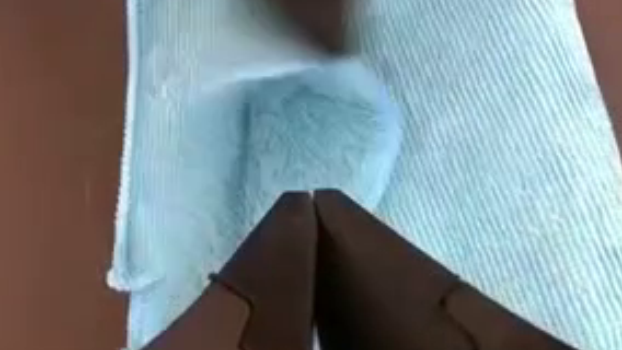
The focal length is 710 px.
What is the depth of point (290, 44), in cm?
23.2
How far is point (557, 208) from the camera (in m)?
0.200
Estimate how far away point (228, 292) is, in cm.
7.2
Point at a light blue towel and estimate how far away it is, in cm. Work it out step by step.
Pixel: (452, 127)
Edges: (127, 96), (606, 111)
Size in the image = √((606 - 127)² + (111 - 96)²) = 479 px
Real size ≈ 15.1 cm
Depth = focal length × real size / size in the image = 710 × 15.1 / 479 = 22.4 cm
